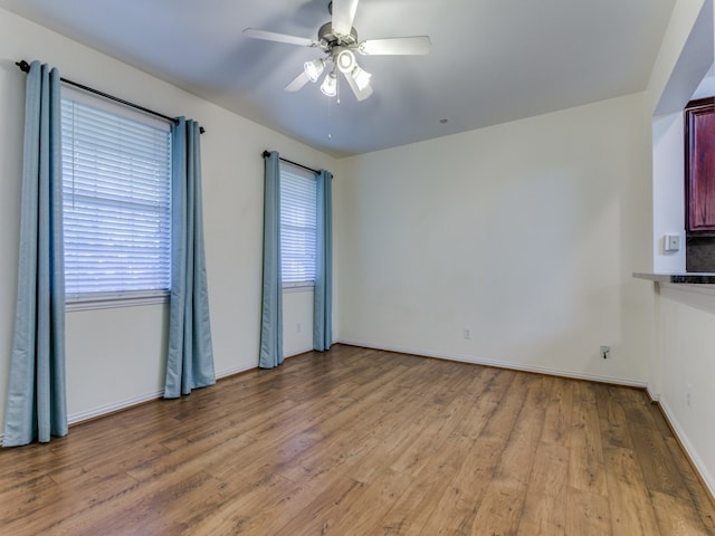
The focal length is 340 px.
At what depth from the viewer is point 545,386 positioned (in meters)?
3.23

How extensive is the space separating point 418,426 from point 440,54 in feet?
8.87

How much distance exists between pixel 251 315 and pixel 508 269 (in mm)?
2843

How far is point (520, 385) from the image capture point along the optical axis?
328 centimetres

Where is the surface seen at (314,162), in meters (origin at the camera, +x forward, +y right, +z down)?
(4.62, -0.58, -1.42)

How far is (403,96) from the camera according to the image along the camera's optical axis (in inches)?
124

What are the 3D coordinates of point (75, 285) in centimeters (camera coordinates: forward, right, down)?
(242, -198, 12)

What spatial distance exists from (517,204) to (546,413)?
6.90 feet

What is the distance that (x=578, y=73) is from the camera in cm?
277

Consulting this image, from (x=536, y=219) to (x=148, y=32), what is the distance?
3.69m

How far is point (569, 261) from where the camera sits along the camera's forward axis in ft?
11.3

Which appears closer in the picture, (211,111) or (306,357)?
(211,111)

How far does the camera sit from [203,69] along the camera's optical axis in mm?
2750

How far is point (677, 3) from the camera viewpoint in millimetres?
1991

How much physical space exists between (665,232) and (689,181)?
42 centimetres

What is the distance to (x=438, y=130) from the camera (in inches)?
155

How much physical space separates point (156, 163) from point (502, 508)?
3373 mm

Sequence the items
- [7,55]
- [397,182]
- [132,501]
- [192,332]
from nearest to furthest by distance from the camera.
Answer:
[132,501], [7,55], [192,332], [397,182]

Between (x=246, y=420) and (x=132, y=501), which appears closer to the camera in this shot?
(x=132, y=501)

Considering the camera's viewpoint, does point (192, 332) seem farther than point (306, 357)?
No

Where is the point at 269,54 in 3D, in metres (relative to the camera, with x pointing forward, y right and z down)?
(2.53, -0.65, -1.57)

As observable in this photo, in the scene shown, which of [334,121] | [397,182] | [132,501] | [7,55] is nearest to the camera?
[132,501]

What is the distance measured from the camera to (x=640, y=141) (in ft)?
10.2
